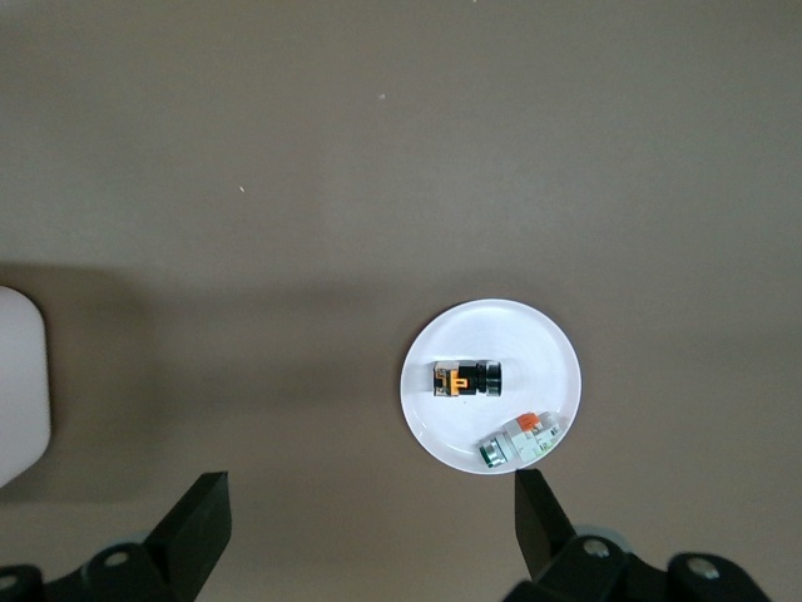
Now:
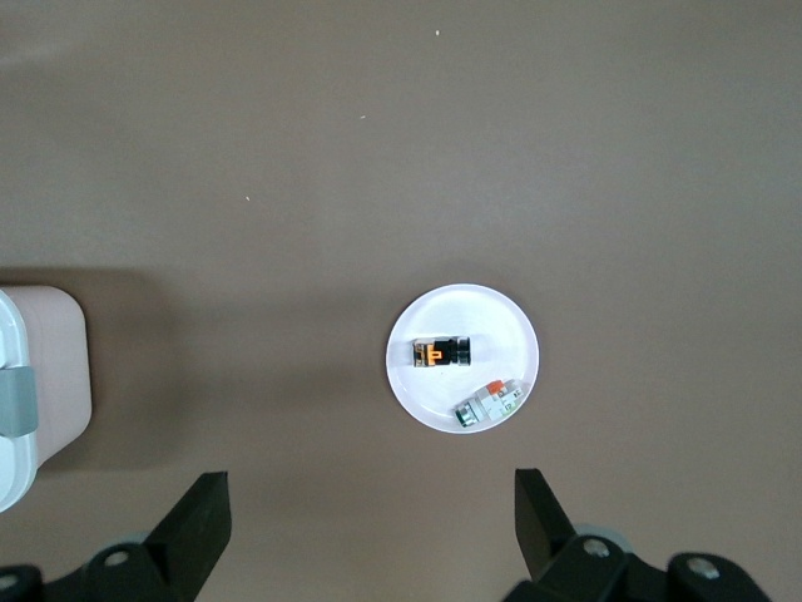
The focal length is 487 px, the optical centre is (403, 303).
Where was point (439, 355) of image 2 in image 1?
[464, 383]
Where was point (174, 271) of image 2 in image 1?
[153, 271]
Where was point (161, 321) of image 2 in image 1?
[135, 330]
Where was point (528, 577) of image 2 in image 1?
on the gripper
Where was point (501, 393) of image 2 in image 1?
[536, 430]
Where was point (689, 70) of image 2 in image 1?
[776, 52]
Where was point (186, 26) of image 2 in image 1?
out of view
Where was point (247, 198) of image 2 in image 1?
[241, 188]
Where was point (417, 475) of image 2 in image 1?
[431, 520]
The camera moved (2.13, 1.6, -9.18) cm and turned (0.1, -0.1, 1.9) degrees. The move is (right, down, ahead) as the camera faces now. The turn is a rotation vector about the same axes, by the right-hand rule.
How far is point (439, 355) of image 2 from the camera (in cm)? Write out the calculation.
In image 1: (464, 383)
Lens distortion: small
Corrected for the turn = (464, 383) rotated by (-0.1, 0.1, -1.9) degrees = (468, 382)
Disparity in x = 468 - 439 = 29 px
Pixels from centre = 468 - 403 = 65 px
Depth = (focal length * move right - pixels from centre * move ahead) / disparity = (487 * 2.13 - 65 * (-9.18)) / 29 = (1037.31 - (-596.7)) / 29 = 1634.01 / 29 = 56.3 cm
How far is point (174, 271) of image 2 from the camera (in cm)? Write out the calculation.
In image 1: (153, 271)
Lens distortion: small
Corrected for the turn = (153, 271) rotated by (-0.1, 0.1, -1.9) degrees = (153, 280)
Disparity in x = 153 - 174 = -21 px
Pixels from centre = 153 - 403 = -250 px
Depth = (focal length * move right - pixels from centre * move ahead) / disparity = (487 * 2.13 - (-250) * (-9.18)) / (-21) = (1037.31 - 2295) / (-21) = -1257.69 / (-21) = 59.9 cm
